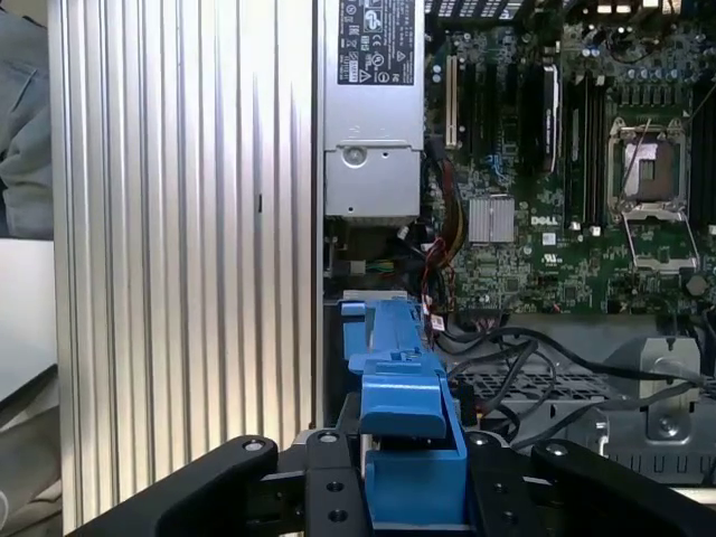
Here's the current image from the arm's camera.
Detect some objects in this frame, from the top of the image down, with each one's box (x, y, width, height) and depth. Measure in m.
silver power supply unit: [324, 0, 100, 225], 0.290 m
green computer motherboard: [426, 23, 290, 290], 0.425 m
black cable: [443, 326, 43, 30], 0.432 m
black cable: [455, 327, 249, 59], 0.414 m
black cable: [512, 381, 183, 70], 0.327 m
black cable: [486, 404, 35, 39], 0.358 m

